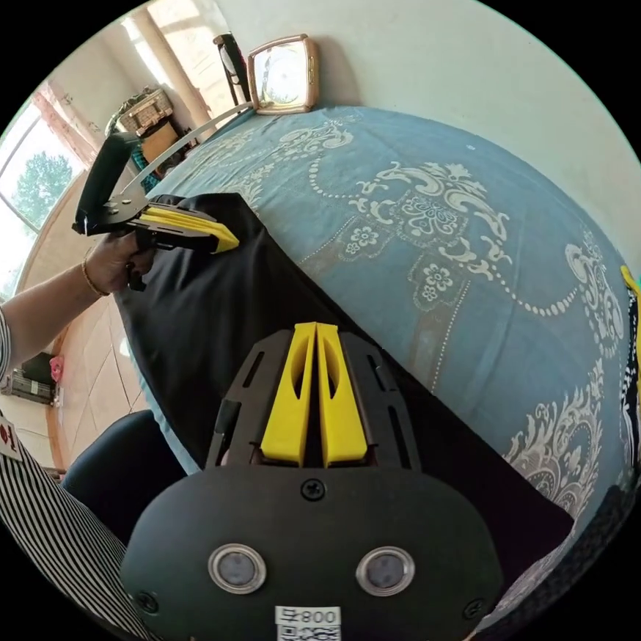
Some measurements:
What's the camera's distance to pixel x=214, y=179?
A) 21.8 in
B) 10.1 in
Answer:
A
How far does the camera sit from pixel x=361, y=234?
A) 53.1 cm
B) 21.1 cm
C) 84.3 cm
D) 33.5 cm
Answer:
D
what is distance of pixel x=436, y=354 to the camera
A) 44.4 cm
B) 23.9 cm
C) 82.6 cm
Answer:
B
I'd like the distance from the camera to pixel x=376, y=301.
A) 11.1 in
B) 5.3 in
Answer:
A
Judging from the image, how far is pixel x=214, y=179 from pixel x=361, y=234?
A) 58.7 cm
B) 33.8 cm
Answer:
A
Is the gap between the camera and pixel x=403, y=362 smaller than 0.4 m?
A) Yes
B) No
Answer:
A
